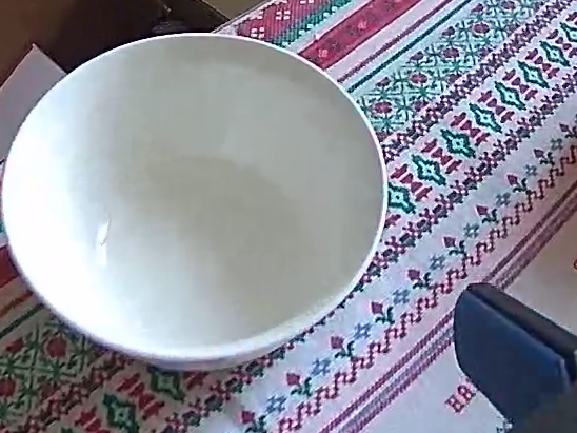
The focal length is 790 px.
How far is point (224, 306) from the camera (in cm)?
24.6
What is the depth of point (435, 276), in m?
0.26
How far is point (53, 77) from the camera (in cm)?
69.6
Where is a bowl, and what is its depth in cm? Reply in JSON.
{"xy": [192, 192], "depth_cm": 26.5}
